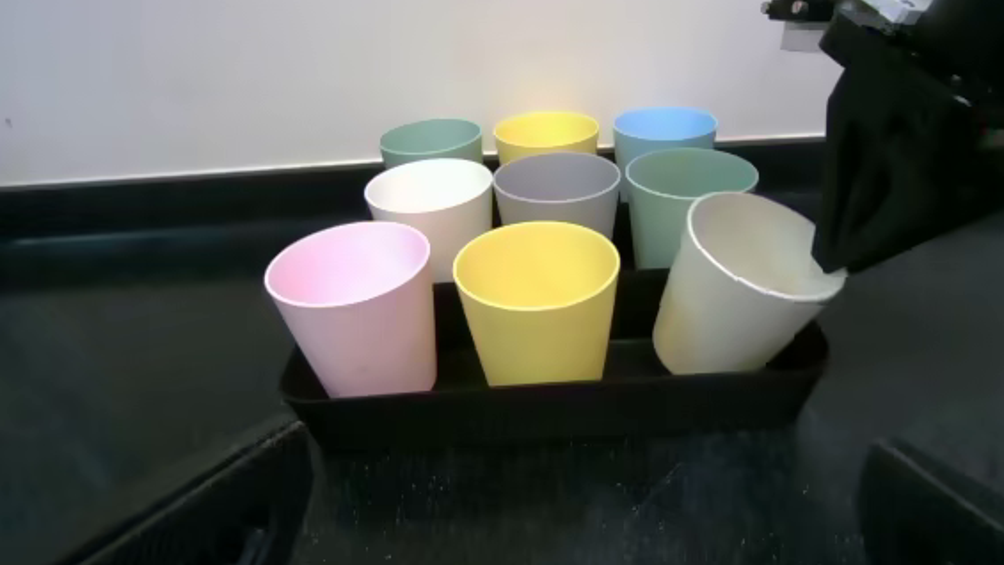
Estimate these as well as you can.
Judging by the image, how wide do you think the pale pink cup @ (347, 281) is? Answer in cm.
Around 6.7cm across.
What would you say the width of the yellow cup @ (537, 267) is? Answer in cm.
Approximately 6.5cm.
what is distance of the shallow black rectangular tray to the camera
Answer in cm.
Depth: 26.7cm.
Between the pale pink cup @ (347, 281) and the mint-green cup @ (676, 176), which is further from where the shot was taken?
That's the mint-green cup.
